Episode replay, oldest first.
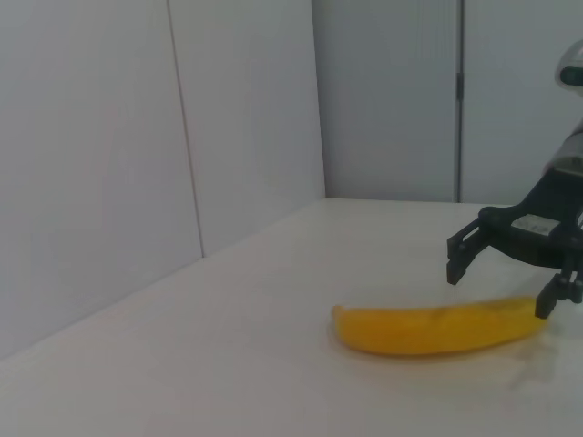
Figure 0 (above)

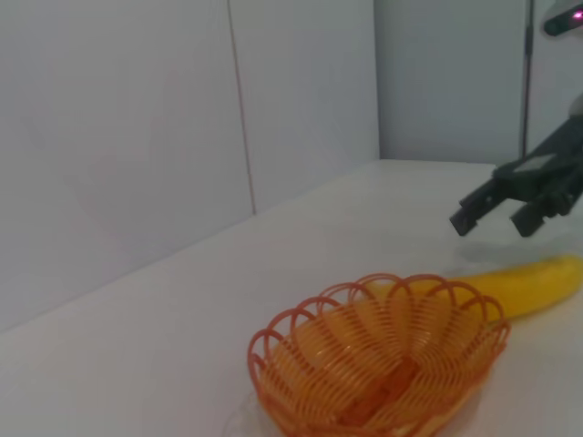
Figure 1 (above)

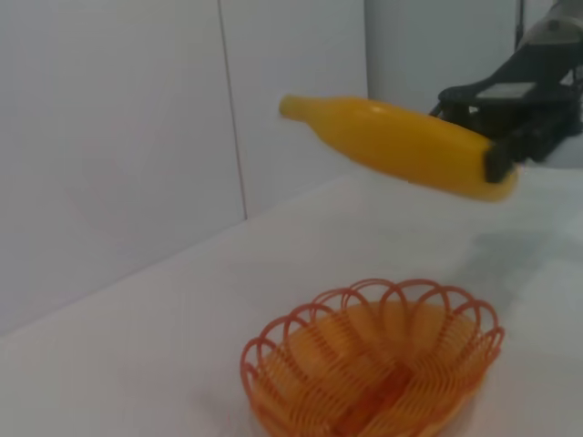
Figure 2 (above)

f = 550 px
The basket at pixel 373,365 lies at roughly 354 mm from the camera.
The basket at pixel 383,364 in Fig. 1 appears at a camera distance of 353 mm.
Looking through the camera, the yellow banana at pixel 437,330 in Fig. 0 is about 436 mm away.
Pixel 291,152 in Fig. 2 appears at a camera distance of 792 mm.
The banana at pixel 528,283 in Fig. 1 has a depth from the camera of 419 mm.
